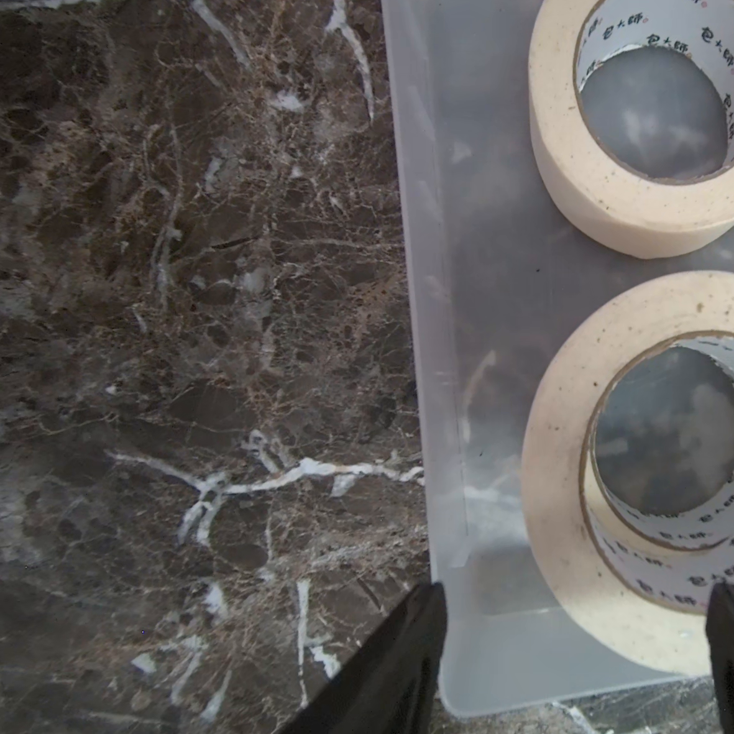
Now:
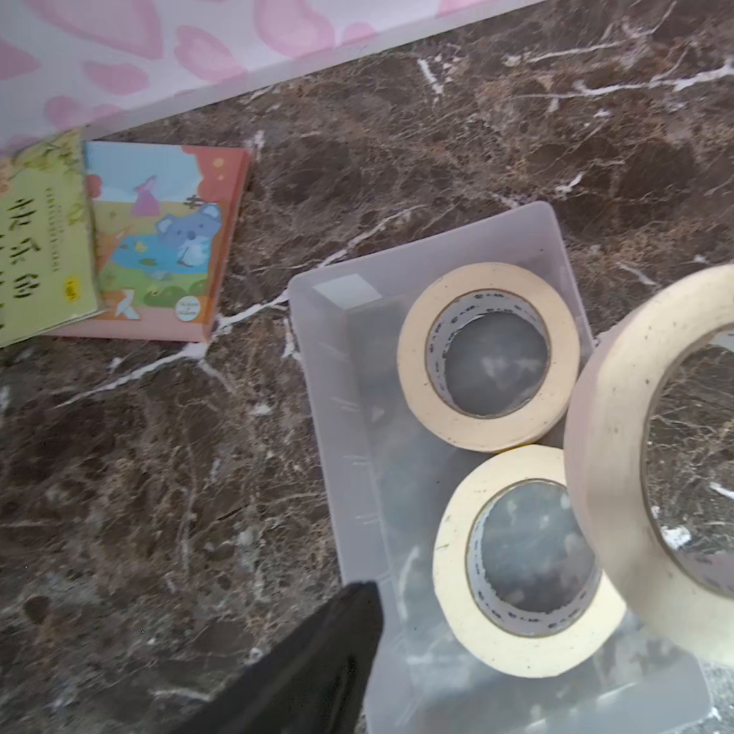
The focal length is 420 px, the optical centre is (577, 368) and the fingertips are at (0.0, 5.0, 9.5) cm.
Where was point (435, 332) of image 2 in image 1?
[587, 33]
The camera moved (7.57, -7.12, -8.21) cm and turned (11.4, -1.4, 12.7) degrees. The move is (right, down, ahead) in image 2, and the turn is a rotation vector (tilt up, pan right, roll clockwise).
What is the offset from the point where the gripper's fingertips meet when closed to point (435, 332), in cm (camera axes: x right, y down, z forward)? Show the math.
Same point in image 1: (587, 33)
Lens distortion: small
With the camera's turn undone = (587, 33) rotated by (-11.4, 1.4, -12.7) degrees = (539, 156)
Shift in y = 156 − 332 = -176 px
Pixels from centre = 156 − 368 = -212 px
Depth = (focal length × move down − pixels from centre × move ahead) ÷ shift = (420 × (-7.12) − (-212) × (-8.21)) ÷ (-176) = (-2990.4 − 1740.52) ÷ (-176) = -4730.92 ÷ (-176) = 26.9 cm
Right of the camera = (x − centre x) × depth ÷ focal length = (435 − 577) × 26.9 ÷ 420 = -9.1 cm
Down from the camera = (y − centre y) × depth ÷ focal length = (332 − 368) × 26.9 ÷ 420 = -2.3 cm
From the fingertips = (right, down, depth) − fingertips = (-9.1, -2.3, 26.9) − (0.0, 5.0, 9.5) = (-9.1, -7.3, 17.4) cm
Between the fingers? no
